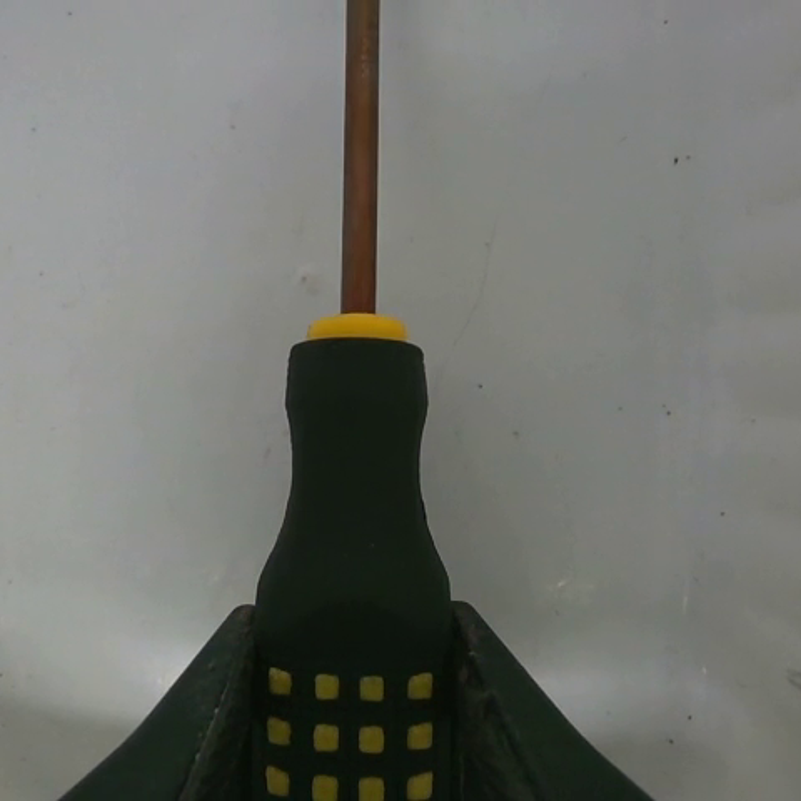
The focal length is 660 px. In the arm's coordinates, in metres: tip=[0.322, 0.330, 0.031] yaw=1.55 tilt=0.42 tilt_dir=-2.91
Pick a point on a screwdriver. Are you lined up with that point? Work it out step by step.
Screwdriver: pixel (354, 503)
Going straight down, the gripper lands at: (353, 639)
Error right in the image: about 0.003 m
Error up in the image: about 0.023 m
Image right, in the arm's axes = (cos(yaw), sin(yaw)) = (cos(1.55), sin(1.55)) = (0.021, 1.000)
Image up, in the arm's axes = (-sin(yaw), cos(yaw)) = (-1.000, 0.021)
Move = error right * image right + error up * image up = 0.003 * (0.021, 1.000) + 0.023 * (-1.000, 0.021) = (-0.023, 0.003) m
Target = tip + move = (0.322, 0.330) + (-0.023, 0.003) = (0.299, 0.333) m
Distance to move = sqrt((-0.023)^2 + 0.003^2) = 0.023 m
Lined up (within 0.02 m)? 0.023 >= 0.02, so no
